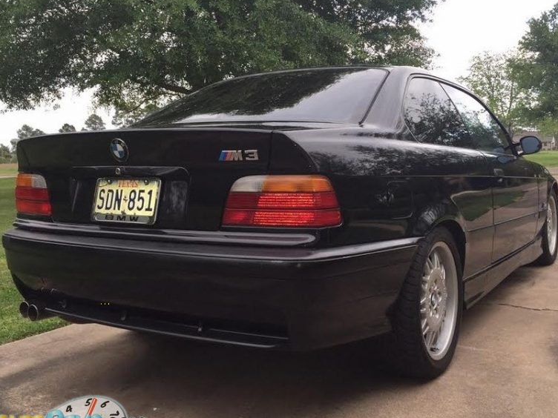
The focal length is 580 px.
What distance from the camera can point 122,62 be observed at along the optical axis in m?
15.2

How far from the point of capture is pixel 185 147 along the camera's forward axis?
2327mm

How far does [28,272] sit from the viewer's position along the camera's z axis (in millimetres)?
2810

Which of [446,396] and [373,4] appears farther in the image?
[373,4]

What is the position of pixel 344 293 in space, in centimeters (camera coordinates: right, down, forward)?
(25, 32, 221)

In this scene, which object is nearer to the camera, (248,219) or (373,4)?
(248,219)

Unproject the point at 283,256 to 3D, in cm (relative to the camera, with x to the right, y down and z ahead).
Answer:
(2, 17, 210)

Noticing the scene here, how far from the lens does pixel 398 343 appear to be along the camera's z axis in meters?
2.55

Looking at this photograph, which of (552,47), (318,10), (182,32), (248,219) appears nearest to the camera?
(248,219)

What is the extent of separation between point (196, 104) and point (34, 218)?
1069 millimetres

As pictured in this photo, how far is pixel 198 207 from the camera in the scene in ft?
7.56

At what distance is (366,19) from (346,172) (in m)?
18.5

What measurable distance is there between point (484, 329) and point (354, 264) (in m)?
1.71

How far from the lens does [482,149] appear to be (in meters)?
3.65

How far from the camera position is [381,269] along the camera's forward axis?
7.73 ft

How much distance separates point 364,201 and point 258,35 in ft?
42.2

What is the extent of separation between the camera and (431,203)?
106 inches

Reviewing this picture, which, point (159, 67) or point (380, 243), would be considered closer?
point (380, 243)

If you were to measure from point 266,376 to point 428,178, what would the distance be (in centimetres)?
126

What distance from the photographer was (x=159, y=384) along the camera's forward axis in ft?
9.44

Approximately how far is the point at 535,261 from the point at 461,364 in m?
2.66

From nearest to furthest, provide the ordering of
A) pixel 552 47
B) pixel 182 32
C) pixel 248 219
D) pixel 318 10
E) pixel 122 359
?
1. pixel 248 219
2. pixel 122 359
3. pixel 182 32
4. pixel 318 10
5. pixel 552 47

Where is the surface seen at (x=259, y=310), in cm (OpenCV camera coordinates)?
(-7, 37, 214)
